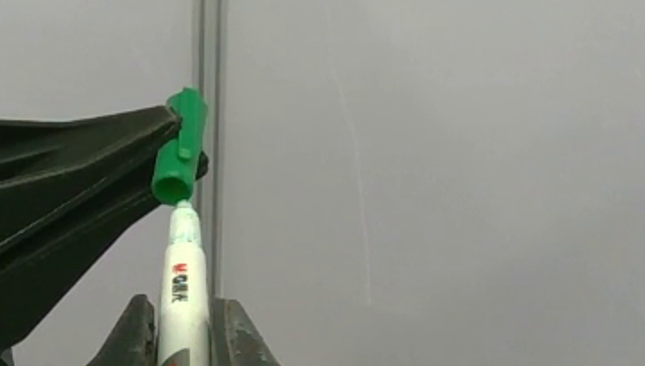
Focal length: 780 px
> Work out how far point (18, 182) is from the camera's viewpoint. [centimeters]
20.0 centimeters.
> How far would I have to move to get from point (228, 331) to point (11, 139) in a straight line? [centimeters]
14.3 centimeters.
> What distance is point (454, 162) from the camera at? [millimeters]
815 millimeters.
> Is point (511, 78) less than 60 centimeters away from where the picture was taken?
No.
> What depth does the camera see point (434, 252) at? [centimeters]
83.7 centimeters.
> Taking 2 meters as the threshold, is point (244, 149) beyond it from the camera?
No.
